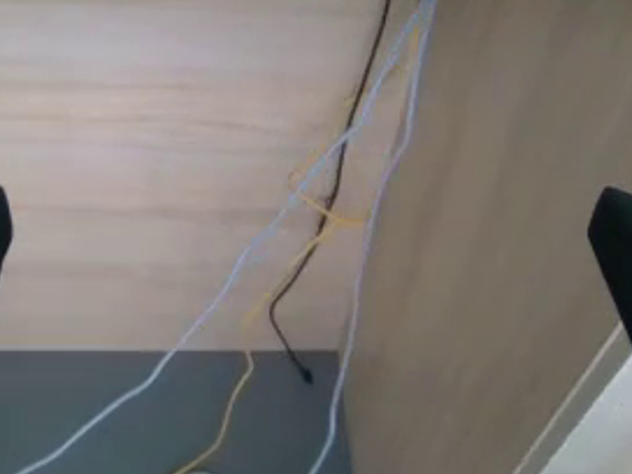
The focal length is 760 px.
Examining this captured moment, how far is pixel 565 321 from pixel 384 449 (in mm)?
478

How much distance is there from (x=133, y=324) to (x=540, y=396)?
72.3 centimetres

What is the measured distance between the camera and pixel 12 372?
115.0 centimetres

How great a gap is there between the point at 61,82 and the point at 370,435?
23.26 inches

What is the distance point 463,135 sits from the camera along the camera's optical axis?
0.737m

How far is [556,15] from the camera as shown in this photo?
1.899 feet

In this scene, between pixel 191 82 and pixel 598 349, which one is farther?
pixel 191 82

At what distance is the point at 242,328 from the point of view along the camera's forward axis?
1179mm

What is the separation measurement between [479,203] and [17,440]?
75.3 centimetres

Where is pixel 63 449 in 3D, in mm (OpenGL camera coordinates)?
(-357, -302, -1082)

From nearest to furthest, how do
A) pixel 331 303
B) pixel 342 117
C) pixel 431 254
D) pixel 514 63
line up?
pixel 514 63
pixel 431 254
pixel 342 117
pixel 331 303

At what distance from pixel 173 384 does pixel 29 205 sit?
358mm

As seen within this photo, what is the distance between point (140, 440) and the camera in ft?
3.632

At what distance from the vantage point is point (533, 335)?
1.969 ft

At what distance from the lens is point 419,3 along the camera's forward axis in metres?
0.784

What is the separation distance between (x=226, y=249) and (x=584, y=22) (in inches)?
24.63

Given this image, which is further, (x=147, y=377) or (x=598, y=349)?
(x=147, y=377)

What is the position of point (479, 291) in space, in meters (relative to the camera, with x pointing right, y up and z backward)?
(0.142, -0.049, -0.703)

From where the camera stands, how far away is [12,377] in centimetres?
114.4

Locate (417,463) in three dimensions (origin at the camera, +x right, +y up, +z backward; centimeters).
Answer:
(10.7, -24.5, -85.6)

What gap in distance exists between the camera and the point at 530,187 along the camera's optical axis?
0.609 m

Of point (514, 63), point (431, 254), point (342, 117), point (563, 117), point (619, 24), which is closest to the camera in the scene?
point (619, 24)

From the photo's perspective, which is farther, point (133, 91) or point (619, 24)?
point (133, 91)
